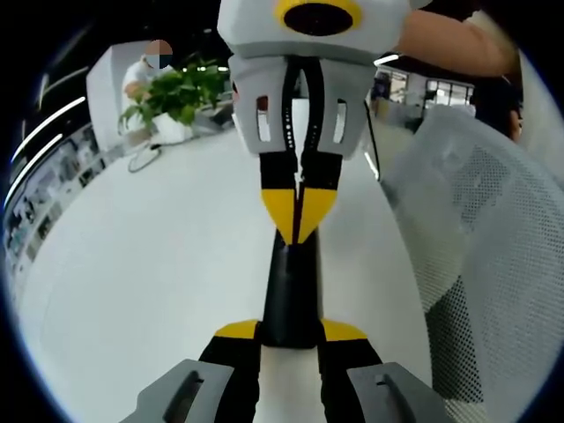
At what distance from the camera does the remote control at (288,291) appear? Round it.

13 cm.

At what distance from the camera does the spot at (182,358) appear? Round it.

10 cm.

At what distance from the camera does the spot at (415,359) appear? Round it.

9 cm.

